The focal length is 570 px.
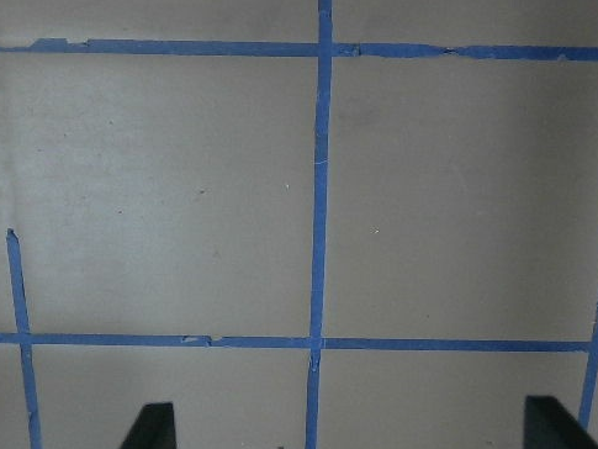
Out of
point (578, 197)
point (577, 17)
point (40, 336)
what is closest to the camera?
point (577, 17)

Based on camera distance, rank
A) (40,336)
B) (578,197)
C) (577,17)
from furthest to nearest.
(40,336)
(578,197)
(577,17)

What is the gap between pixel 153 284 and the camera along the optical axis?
1.551 ft

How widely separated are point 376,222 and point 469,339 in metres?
0.131

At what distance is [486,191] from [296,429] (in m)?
0.263

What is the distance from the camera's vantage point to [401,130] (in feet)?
1.428

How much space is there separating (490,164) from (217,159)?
0.211m

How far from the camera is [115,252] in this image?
0.465 m

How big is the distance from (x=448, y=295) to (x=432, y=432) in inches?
5.14

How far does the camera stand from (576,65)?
421 mm

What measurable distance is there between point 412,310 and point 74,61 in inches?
12.93

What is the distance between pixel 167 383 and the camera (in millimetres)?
499

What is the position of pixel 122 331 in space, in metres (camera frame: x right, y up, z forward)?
(-0.148, -0.089, 0.485)

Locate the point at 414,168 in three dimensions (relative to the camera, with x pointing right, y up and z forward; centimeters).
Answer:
(9.0, 4.4, 44.4)

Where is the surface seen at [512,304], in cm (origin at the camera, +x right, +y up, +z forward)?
(17.7, -6.6, 47.6)

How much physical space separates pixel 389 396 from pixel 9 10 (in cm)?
42.9

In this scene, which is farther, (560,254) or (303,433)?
(303,433)

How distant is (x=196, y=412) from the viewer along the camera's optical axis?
0.508 m

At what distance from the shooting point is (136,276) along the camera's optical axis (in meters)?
0.471

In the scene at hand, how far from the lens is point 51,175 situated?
1.465ft

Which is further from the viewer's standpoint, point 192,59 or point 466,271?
point 466,271

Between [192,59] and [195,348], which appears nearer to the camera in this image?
[192,59]

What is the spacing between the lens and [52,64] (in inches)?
16.64
